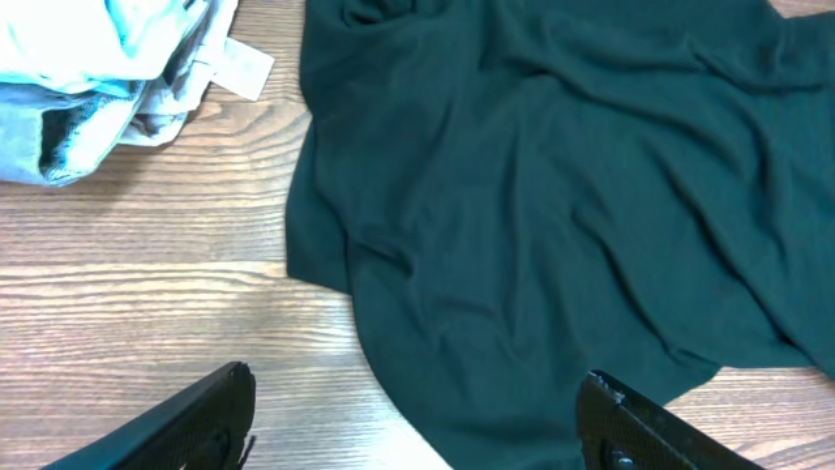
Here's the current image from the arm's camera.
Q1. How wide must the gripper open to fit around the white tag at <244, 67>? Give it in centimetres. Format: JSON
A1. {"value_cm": 3.4}

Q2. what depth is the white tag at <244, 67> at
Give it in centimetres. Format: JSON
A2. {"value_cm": 32.5}

